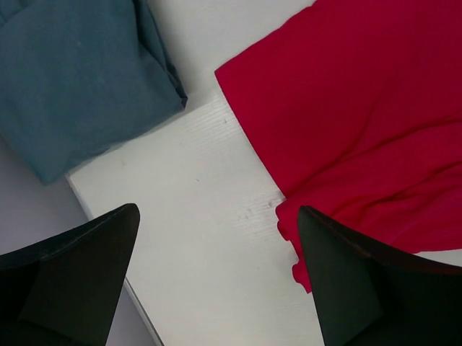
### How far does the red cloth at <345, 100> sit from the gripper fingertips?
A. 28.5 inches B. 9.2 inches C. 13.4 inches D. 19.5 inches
B

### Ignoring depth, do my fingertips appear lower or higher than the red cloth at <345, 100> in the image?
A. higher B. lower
B

